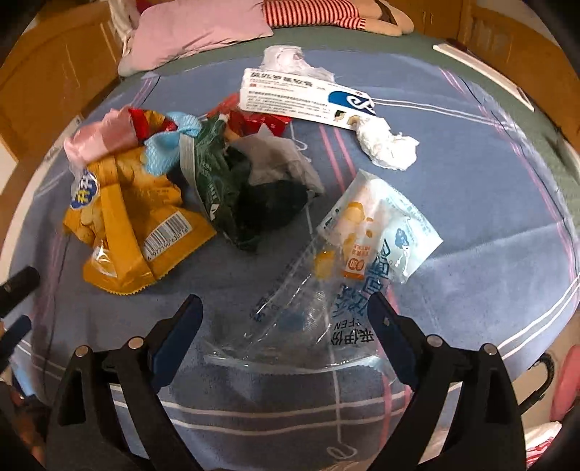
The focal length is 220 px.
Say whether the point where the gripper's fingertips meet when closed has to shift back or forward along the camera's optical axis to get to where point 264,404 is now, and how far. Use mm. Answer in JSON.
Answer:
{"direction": "back", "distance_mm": 24}

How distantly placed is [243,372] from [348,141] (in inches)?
8.44

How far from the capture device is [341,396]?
0.104 m

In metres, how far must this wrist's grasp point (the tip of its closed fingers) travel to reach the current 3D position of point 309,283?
0.018

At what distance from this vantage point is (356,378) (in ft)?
0.355

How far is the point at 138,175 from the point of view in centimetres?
13.6

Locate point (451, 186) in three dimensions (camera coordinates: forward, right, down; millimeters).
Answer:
(169, 158, -47)

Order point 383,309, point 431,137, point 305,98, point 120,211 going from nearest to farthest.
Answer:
point 383,309 → point 120,211 → point 305,98 → point 431,137

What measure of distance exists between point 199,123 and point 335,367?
0.789ft

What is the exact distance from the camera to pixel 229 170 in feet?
0.424

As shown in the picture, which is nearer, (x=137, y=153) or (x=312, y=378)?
(x=312, y=378)

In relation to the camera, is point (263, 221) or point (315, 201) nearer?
point (263, 221)

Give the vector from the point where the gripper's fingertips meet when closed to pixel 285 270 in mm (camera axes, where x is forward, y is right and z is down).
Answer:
(16, -2, -14)

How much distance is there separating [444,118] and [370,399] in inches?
13.39

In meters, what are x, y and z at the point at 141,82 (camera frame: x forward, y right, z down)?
(0.364, -0.360, -0.380)

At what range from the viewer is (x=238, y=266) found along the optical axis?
0.149 meters

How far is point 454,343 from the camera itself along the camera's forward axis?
108 mm

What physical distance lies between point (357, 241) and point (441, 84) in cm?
43.3

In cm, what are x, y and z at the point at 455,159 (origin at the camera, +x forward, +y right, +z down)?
(18.6, 18.8, -8.4)

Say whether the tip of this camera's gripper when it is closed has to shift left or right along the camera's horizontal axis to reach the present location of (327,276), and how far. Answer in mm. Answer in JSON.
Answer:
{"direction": "right", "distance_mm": 24}

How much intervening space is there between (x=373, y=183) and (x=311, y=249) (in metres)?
0.060

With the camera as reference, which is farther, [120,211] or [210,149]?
[210,149]

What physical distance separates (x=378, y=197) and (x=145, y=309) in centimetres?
17.8

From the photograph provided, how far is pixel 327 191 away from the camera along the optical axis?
17.3 cm

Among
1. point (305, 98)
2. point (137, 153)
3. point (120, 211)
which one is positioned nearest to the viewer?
point (120, 211)

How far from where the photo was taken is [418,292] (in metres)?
0.129

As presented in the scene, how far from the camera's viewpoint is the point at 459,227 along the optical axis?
0.486 ft
